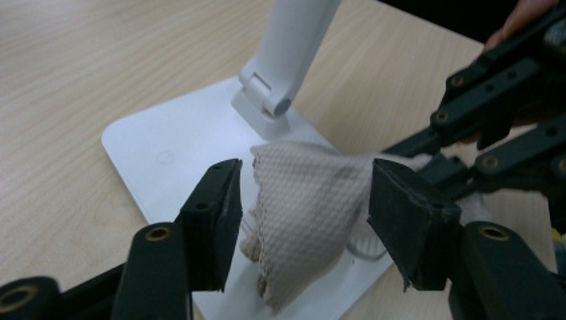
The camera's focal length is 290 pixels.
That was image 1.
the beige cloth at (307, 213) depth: 12 cm
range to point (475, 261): 6 cm
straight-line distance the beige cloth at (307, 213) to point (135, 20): 27 cm
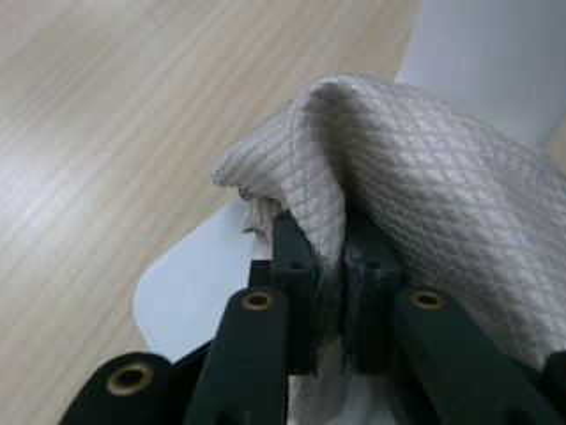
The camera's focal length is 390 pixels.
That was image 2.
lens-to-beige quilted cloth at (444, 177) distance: 8 cm
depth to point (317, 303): 8 cm
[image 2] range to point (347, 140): 9 cm
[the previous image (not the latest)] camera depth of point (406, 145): 14 cm
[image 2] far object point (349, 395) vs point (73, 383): Point (73, 383)
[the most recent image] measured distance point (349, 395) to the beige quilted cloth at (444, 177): 6 cm
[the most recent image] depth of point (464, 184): 7 cm
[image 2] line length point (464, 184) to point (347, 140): 3 cm
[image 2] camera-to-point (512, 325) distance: 8 cm
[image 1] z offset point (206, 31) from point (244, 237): 15 cm
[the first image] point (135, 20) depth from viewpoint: 28 cm
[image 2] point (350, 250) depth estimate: 8 cm
